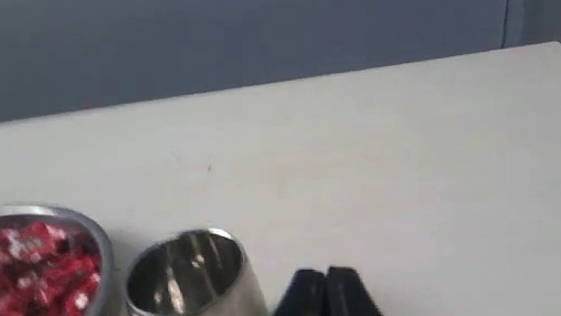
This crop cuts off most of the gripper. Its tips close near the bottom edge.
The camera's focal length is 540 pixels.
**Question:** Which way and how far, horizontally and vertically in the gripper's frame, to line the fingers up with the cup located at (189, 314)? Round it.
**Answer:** Left by 3 inches; down by 4 inches

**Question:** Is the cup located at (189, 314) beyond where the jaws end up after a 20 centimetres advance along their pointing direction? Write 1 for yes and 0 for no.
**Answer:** 0

